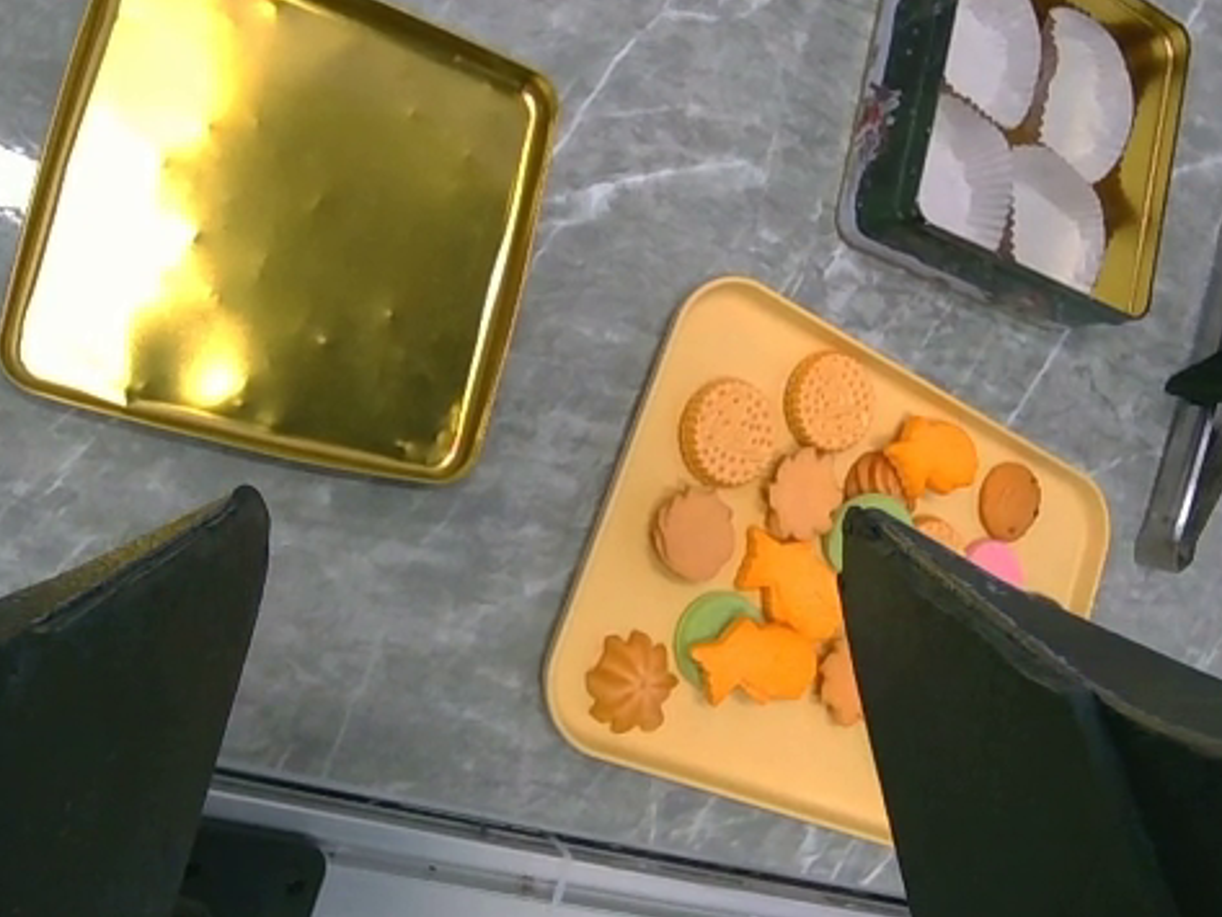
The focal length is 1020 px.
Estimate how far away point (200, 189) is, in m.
0.368
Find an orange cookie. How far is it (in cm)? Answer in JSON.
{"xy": [729, 427], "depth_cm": 45.4}
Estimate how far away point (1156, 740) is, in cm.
6.7
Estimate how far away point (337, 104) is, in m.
0.390
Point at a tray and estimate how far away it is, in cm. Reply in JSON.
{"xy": [275, 238], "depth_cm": 37.9}
